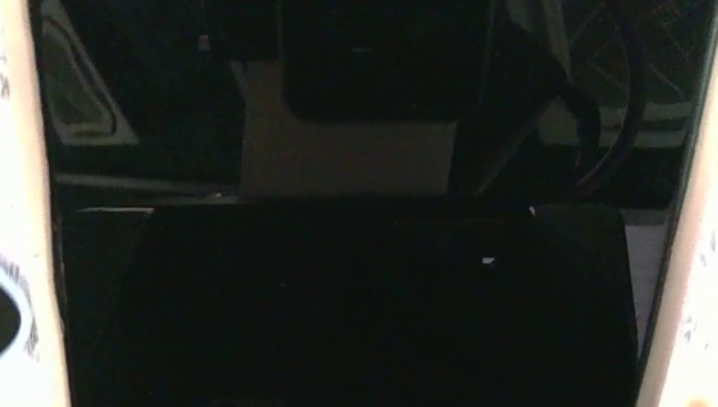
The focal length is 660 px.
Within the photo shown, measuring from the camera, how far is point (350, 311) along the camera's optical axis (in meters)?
0.072

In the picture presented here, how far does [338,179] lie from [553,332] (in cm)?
3.0

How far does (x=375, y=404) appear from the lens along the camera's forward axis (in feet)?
0.243

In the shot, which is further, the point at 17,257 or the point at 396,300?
the point at 17,257

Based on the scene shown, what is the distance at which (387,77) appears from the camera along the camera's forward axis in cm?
6.7

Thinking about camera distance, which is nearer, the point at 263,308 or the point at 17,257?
the point at 263,308

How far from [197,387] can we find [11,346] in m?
0.142

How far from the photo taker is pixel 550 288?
0.241ft

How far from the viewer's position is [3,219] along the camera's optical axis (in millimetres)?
192

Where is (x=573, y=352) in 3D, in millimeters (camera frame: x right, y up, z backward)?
(24, -17, -75)

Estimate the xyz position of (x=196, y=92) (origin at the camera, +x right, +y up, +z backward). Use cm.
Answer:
(-1.6, 1.1, -6.6)

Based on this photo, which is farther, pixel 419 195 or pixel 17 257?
pixel 17 257

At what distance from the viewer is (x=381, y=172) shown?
7.0 cm

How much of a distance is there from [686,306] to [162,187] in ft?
1.284

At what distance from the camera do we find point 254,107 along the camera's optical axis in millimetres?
67

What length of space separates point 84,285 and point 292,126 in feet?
0.092

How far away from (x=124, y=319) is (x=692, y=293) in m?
0.400

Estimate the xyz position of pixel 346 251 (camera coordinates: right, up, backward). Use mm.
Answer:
(-1, -5, -71)

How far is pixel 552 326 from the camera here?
0.074 meters

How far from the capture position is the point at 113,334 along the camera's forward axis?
0.070 meters
